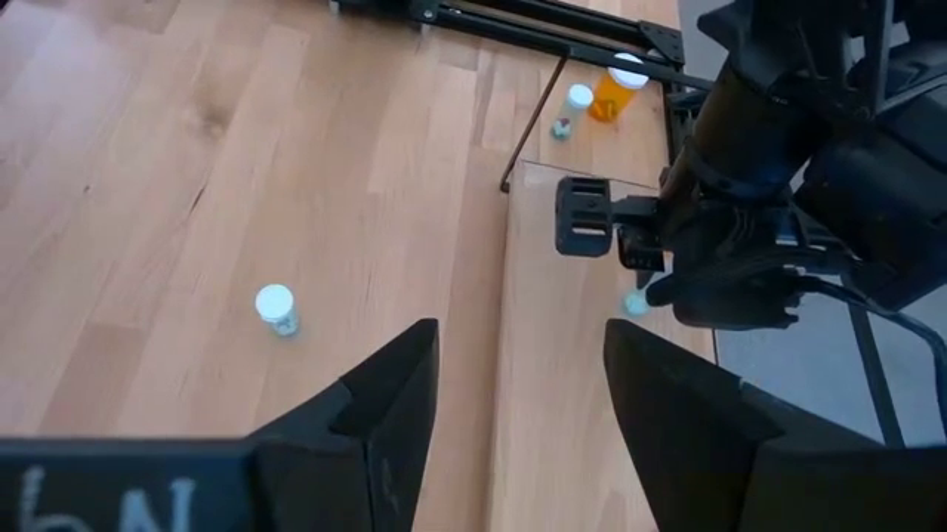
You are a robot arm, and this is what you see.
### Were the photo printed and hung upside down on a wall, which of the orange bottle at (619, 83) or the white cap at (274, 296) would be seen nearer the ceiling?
the white cap

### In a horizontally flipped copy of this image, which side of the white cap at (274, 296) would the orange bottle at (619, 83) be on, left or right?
left

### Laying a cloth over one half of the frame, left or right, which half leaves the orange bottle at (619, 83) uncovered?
left

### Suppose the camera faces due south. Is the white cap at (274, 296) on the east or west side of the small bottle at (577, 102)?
east

